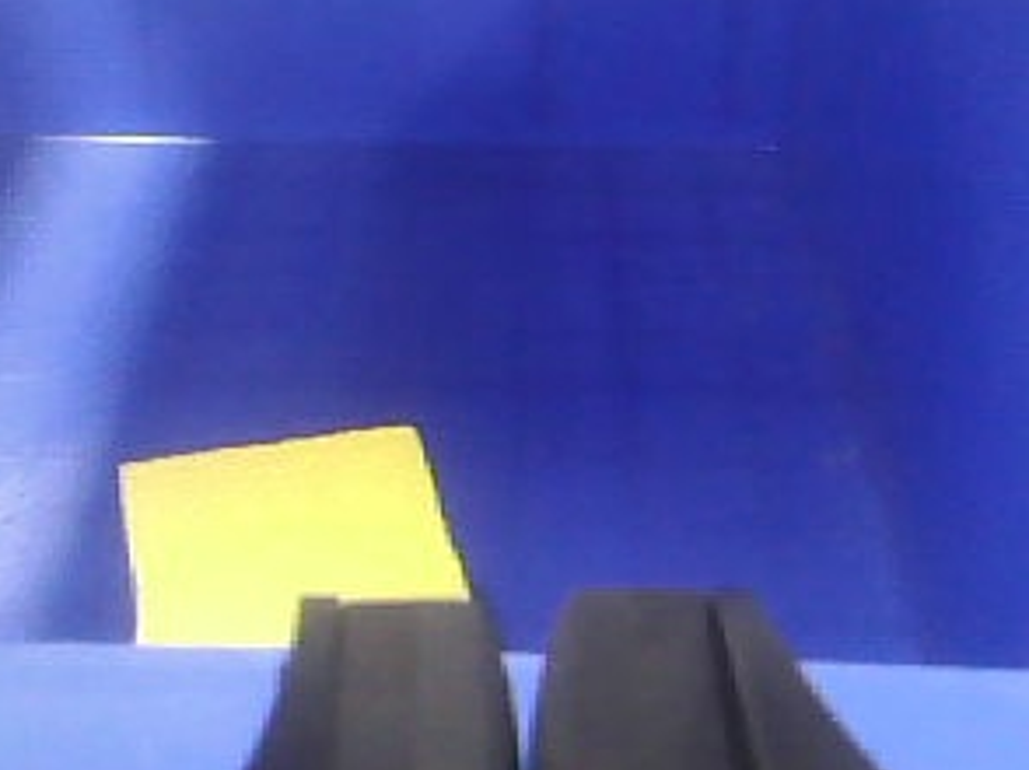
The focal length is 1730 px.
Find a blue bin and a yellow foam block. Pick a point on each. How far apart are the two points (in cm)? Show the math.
Blue bin: at (50, 64), depth ≈ 58.9 cm
Yellow foam block: at (243, 530), depth ≈ 32.4 cm
Difference across the image ≈ 15.8 cm
Depth difference = 58.9 - 32.4 = 26.5 cm
Straight-line distance = √(difference across the image² + depth difference²) = √(15.8² + 26.5²) = 30.9 cm
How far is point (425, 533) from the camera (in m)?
0.325
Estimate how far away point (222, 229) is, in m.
0.547
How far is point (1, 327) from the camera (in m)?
0.496
